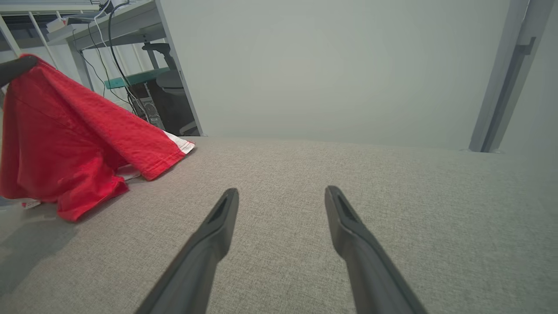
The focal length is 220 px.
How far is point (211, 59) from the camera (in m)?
0.76
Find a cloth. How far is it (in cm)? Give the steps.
Position in the image: (72, 138)
Edge pixels: (54, 202), (109, 101)
Span in pixels = sqrt((109 - 54)^2 + (202 - 101)^2) = 115 px
Physical span ≈ 17.3 cm
Depth = focal length * physical span / span in pixels = 220 * 17.3 / 115 = 33.1 cm
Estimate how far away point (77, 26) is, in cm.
99.2
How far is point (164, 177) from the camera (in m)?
0.35
